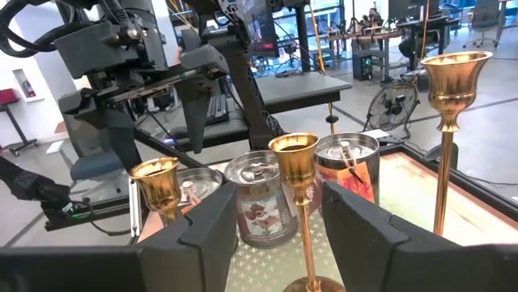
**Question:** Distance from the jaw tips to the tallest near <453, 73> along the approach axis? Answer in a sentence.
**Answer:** Moving straight along its axis, the tool tip reaches the level of the tallest near <453, 73> after 6.2 centimetres.

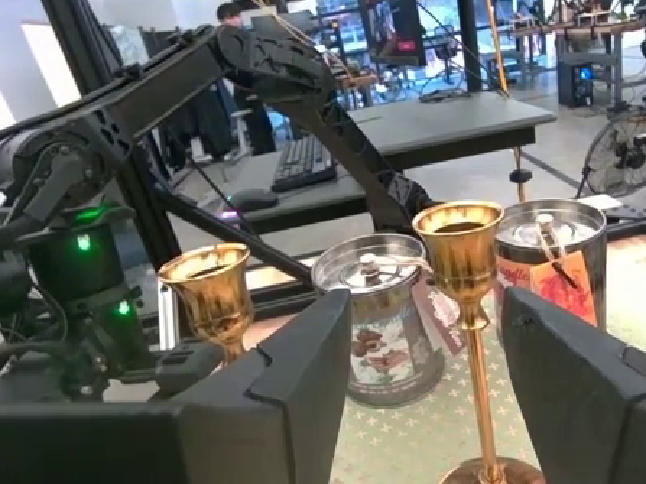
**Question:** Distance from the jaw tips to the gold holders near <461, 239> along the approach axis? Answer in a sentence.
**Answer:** Moving straight along its axis, the tool tip reaches the level of the gold holders near <461, 239> after 5.7 centimetres.

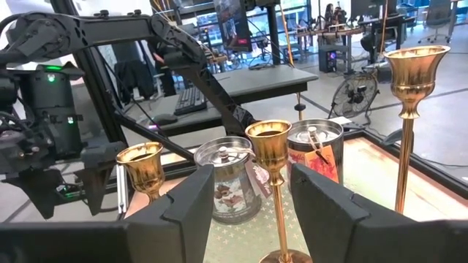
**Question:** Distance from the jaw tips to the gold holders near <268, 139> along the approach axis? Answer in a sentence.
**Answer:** Moving straight along its axis, the tool tip reaches the level of the gold holders near <268, 139> after 5.4 centimetres.

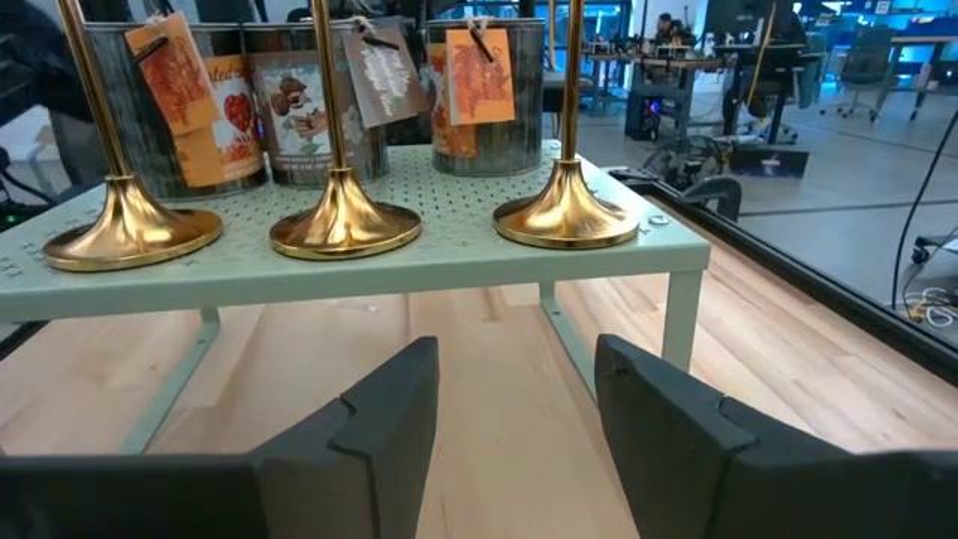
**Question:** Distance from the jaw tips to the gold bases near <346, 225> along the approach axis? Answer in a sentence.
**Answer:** Moving straight along its axis, the tool tip reaches the level of the gold bases near <346, 225> after 9.7 centimetres.

